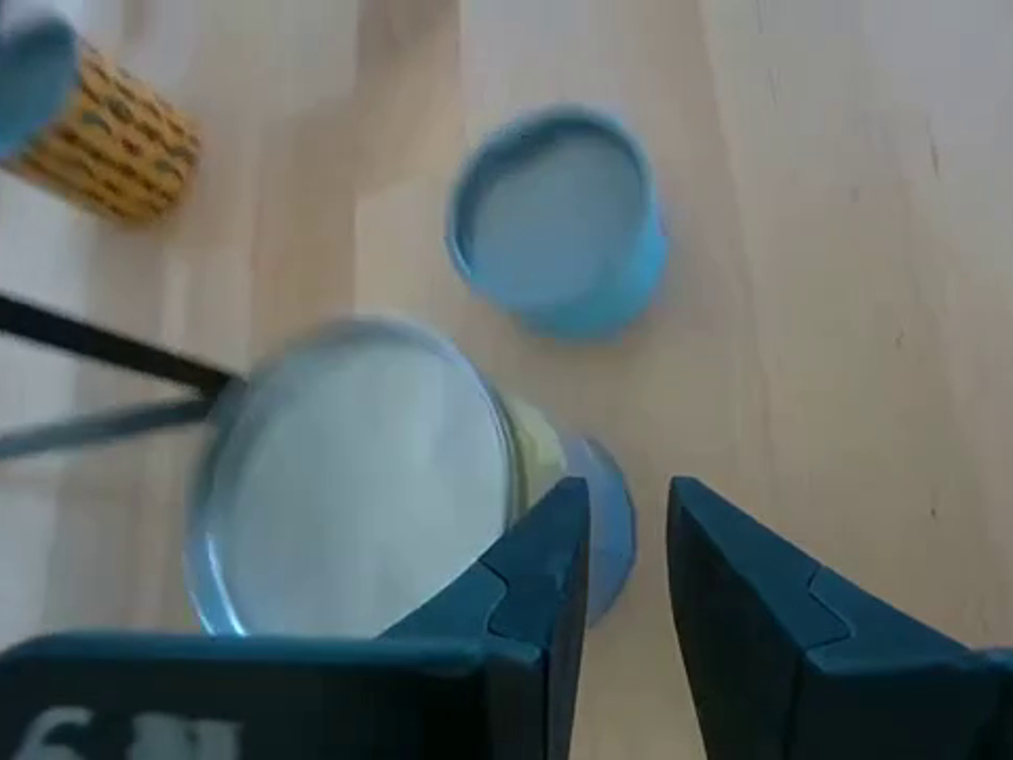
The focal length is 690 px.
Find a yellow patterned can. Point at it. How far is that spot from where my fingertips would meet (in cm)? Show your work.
Where the fingertips would meet: at (623, 505), depth ≈ 11.0 cm
Yellow patterned can: at (55, 115), depth ≈ 25.3 cm
Forward = object depth - fingertip depth = 25.3 - 11.0 = 14.3 cm
Right of the fingertips ≈ -19.9 cm
Down from the fingertips ≈ -12.1 cm
Distance = √(forward² + right² + down²) = √(14.3² + (-19.9)² + (-12.1)²) = 27.3 cm
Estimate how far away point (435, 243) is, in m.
0.250
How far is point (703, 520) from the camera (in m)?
0.087
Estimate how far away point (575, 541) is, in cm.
8.0
